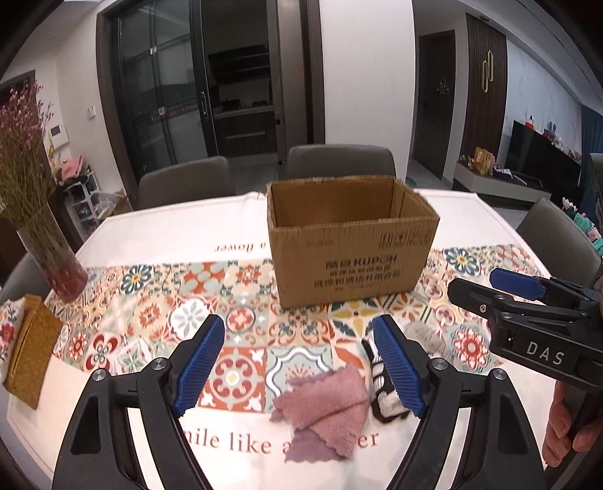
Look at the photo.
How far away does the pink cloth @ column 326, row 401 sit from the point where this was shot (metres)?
Approx. 0.227 meters

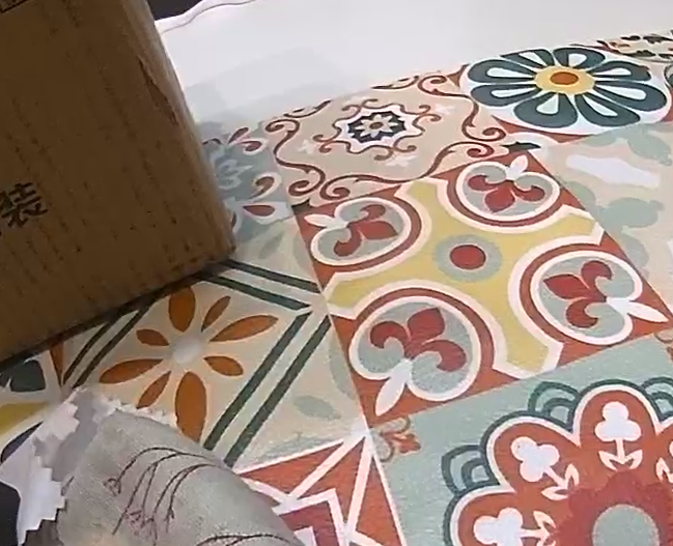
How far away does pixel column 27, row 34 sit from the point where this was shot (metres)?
Approx. 0.147 meters

